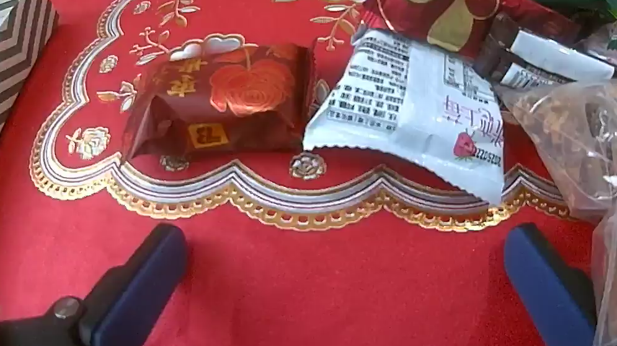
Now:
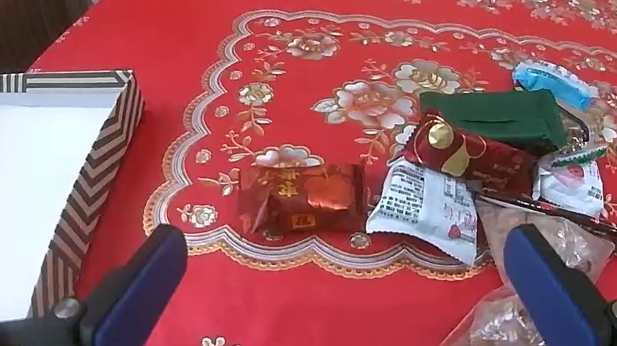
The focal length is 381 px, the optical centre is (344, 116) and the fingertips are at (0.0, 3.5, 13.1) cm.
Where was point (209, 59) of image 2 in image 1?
out of view
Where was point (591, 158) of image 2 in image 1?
out of view
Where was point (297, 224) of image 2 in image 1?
[199, 141]
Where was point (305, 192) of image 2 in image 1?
[208, 87]
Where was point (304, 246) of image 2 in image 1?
[219, 178]
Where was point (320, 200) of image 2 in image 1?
[229, 98]
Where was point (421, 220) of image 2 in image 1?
[403, 125]
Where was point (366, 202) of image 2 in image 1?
[311, 99]
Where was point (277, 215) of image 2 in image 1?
[168, 127]
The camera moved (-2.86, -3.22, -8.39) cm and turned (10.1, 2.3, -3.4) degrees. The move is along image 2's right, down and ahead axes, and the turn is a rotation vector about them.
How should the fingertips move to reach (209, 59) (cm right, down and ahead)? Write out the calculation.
Match in image 1: out of view, so can't triangulate
Depth by eye ≈ 32.9 cm
Right of the camera ≈ -12.2 cm
Down from the camera ≈ -5.3 cm
Offset = (right, down, depth) - fingertips = (-12.2, -5.3, 32.9) - (0.0, 3.5, 13.1) = (-12.2, -8.8, 19.8) cm
Between the fingers? no
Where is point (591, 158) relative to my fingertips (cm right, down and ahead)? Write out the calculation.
Match in image 1: out of view, so can't triangulate
Depth by eye ≈ 23.3 cm
Right of the camera ≈ 17.9 cm
Down from the camera ≈ 3.0 cm
Offset = (right, down, depth) - fingertips = (17.9, 3.0, 23.3) - (0.0, 3.5, 13.1) = (17.9, -0.5, 10.2) cm
Between the fingers? no
